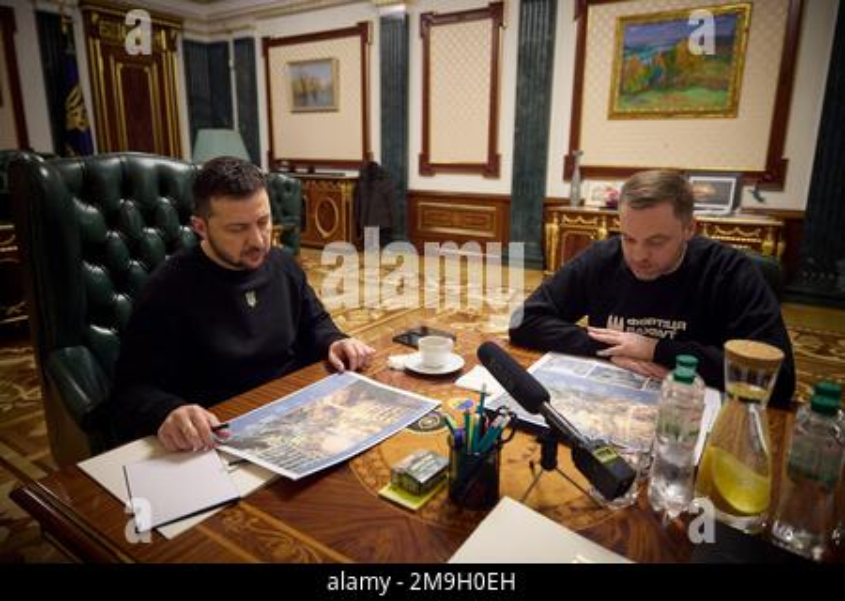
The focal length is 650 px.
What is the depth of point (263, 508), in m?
0.830
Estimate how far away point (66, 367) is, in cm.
129.9
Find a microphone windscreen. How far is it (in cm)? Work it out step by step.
Pixel: (513, 378)
Edges: (481, 346), (541, 406)
Size in the image = sqrt((541 - 481)^2 + (406 - 346)^2) = 85 px
Physical size: about 12.6 cm
Depth = focal length * physical size / size in the image = 650 * 12.6 / 85 = 96.4 cm
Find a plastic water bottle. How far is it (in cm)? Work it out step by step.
Pixel: (676, 438)
Edges: (667, 515), (688, 355)
Size in the image = sqrt((688 - 667)^2 + (515 - 355)^2) = 161 px
Physical size: about 21.0 cm
Depth = focal length * physical size / size in the image = 650 * 21.0 / 161 = 84.8 cm
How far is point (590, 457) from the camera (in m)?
0.835
